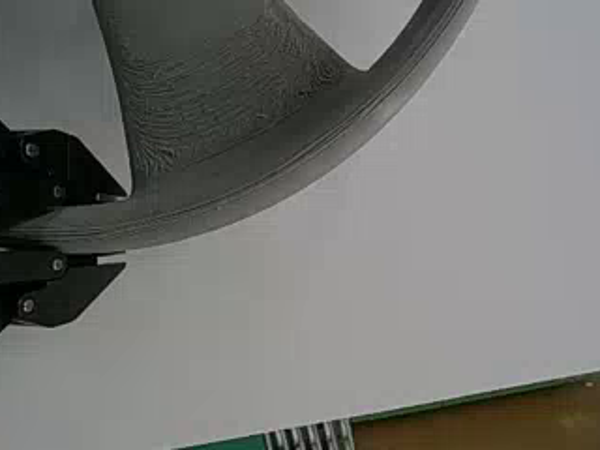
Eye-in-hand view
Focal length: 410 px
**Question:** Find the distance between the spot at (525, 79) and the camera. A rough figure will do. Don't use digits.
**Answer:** twenty-three centimetres

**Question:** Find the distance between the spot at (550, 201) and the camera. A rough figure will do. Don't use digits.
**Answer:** twenty-four centimetres

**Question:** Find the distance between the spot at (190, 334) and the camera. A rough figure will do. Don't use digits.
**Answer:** twenty-five centimetres

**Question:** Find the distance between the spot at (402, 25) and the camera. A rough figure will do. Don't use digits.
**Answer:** twenty-three centimetres

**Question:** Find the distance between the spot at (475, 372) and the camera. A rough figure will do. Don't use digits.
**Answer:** twenty-five centimetres

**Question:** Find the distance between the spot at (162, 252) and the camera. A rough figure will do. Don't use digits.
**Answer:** twenty-four centimetres

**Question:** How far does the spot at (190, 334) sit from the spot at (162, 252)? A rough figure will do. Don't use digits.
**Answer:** five centimetres

